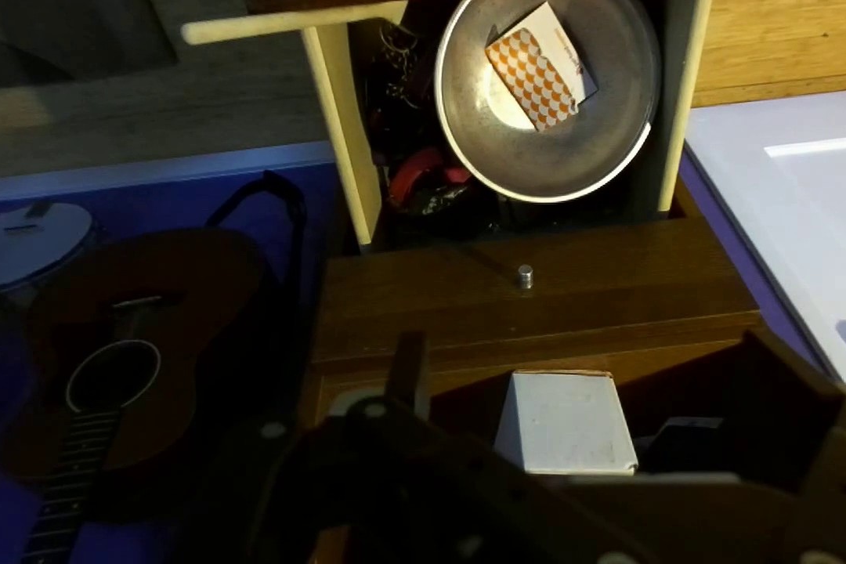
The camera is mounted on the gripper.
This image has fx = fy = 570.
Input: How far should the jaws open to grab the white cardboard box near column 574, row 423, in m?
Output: About 0.098 m
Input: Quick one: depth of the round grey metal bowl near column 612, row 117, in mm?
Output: About 530 mm
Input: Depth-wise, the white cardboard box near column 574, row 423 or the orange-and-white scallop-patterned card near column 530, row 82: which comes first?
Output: The white cardboard box
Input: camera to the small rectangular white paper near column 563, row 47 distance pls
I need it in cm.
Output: About 52.5 cm
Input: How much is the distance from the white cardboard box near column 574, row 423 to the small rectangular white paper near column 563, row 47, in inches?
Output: About 13.2 in
